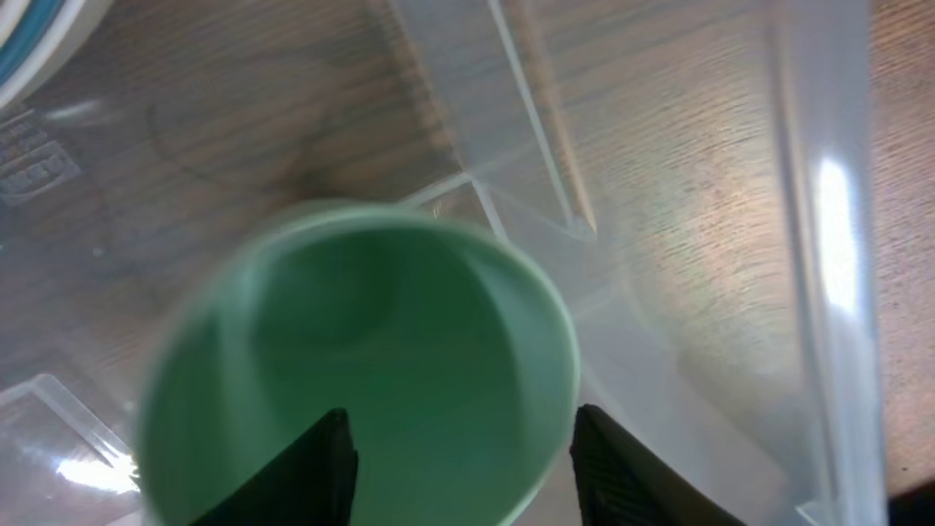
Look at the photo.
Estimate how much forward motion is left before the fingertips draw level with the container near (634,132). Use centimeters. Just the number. 11
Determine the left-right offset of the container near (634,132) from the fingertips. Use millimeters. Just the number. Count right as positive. 61
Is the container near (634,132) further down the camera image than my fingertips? no
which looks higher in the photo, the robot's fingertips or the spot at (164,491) the robot's fingertips
